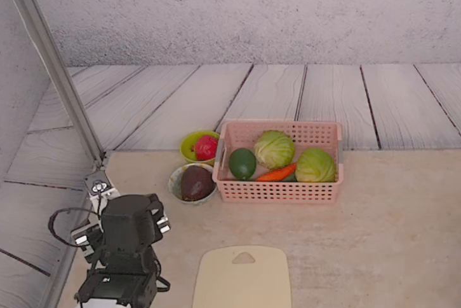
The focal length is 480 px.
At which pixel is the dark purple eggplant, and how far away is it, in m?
(197, 184), 1.082 m
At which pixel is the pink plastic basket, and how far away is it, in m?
(272, 162), 1.148 m
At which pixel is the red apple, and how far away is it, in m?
(206, 146), 1.165 m
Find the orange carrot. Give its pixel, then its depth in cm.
(279, 174), 117.4 cm
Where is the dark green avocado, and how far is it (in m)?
(240, 161), 1.168 m
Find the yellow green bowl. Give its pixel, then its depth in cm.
(188, 149), 120.1 cm
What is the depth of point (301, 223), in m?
1.098
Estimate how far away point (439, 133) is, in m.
1.233
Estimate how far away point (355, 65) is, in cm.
107.7
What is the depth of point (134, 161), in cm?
124.7
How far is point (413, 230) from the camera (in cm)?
107.8
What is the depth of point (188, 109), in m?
1.176
